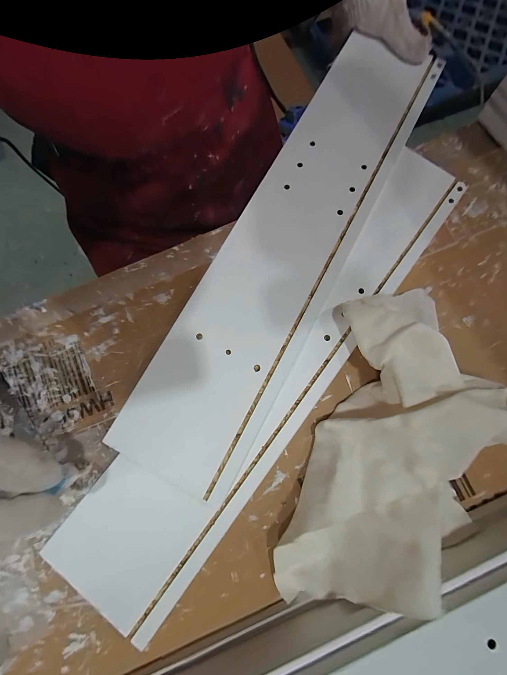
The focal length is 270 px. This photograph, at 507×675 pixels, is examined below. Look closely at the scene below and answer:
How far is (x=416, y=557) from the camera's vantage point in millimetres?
197

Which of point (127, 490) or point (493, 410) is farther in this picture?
point (127, 490)

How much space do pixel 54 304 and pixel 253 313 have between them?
0.221 metres

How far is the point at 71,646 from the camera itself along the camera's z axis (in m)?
0.231

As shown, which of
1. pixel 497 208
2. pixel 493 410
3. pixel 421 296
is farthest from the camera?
pixel 497 208

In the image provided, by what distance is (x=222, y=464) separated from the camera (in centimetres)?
23.9

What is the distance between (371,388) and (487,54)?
5.589 ft

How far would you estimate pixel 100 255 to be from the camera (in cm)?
38.3

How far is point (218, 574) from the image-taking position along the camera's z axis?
243 millimetres

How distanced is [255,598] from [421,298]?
0.323 meters

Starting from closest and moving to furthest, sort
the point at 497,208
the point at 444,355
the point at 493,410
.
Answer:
1. the point at 493,410
2. the point at 444,355
3. the point at 497,208

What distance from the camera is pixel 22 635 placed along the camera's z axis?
9.13 inches

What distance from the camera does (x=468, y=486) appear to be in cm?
26.0

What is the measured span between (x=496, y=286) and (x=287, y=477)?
307mm

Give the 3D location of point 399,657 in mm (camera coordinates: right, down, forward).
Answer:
(110, 241, 200)

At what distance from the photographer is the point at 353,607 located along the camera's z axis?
212 millimetres

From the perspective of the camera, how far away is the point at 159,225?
34.5 centimetres

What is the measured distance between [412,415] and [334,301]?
12.7cm

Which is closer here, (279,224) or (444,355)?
(444,355)

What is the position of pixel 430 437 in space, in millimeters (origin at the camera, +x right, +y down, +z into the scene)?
(135, 76, 203)

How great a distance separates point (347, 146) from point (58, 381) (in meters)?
0.403

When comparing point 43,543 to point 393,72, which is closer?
point 43,543

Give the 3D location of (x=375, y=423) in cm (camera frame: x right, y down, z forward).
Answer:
(10.3, 7.3, 22.4)
